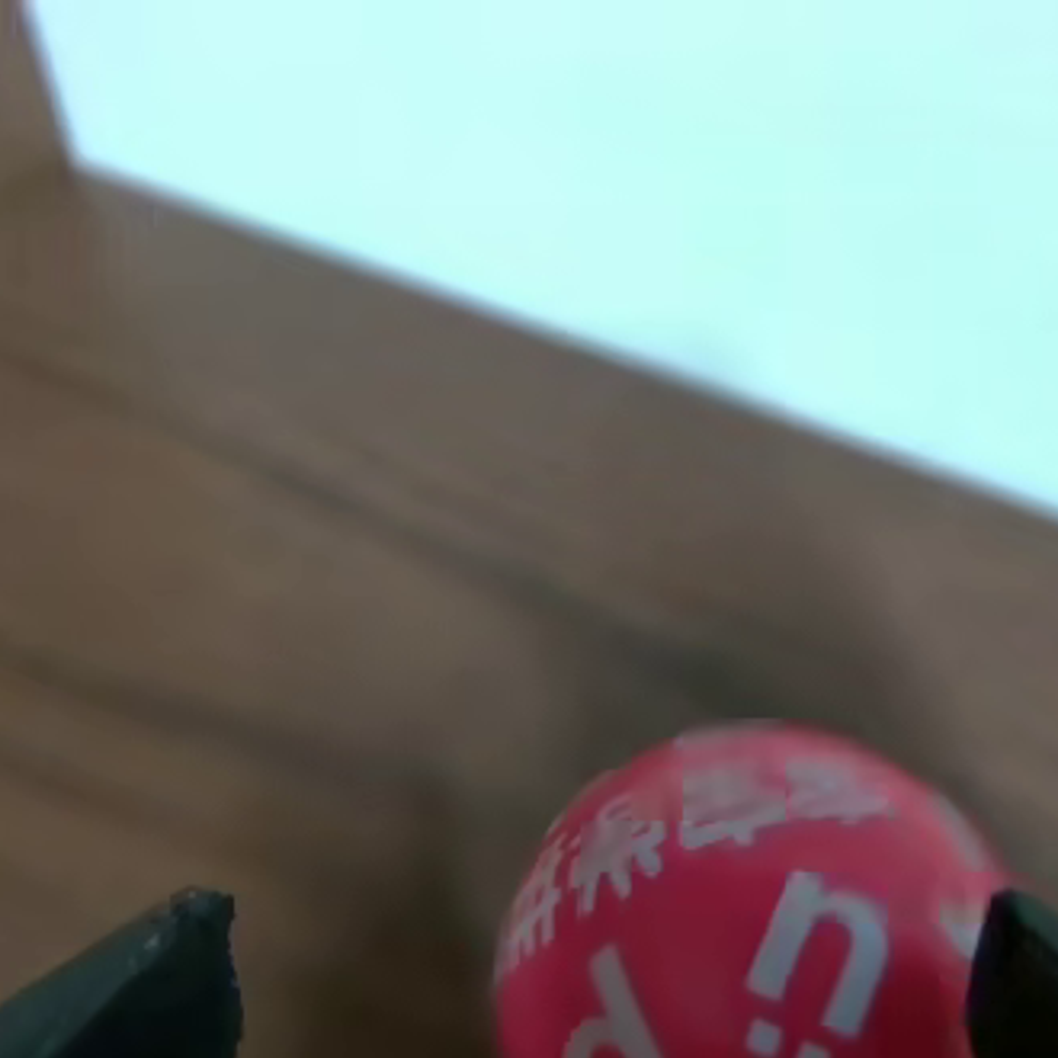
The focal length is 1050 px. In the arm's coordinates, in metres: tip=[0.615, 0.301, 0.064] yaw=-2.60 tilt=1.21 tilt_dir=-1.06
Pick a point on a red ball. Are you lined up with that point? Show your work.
Red ball: pixel (748, 944)
Where the gripper would land if lowered straight down: (576, 973)
Error right in the picture: about 0.016 m
Error up in the picture: about 0.001 m
Picture right, in the arm's axes = (cos(yaw), sin(yaw)) = (cos(-2.60), sin(-2.60)) = (-0.857, -0.516)
Picture up, in the arm's axes = (-sin(yaw), cos(yaw)) = (0.516, -0.857)
Move = error right * picture right + error up * picture up = 0.016 * (-0.857, -0.516) + 0.001 * (0.516, -0.857) = (-0.013, -0.009) m
New position = tip + move = (0.615, 0.301) + (-0.013, -0.009) = (0.602, 0.292) m
Distance to move = sqrt((-0.013)^2 + (-0.009)^2) = 0.016 m
Lined up (within 0.02 m)? 0.016 < 0.02, so yes
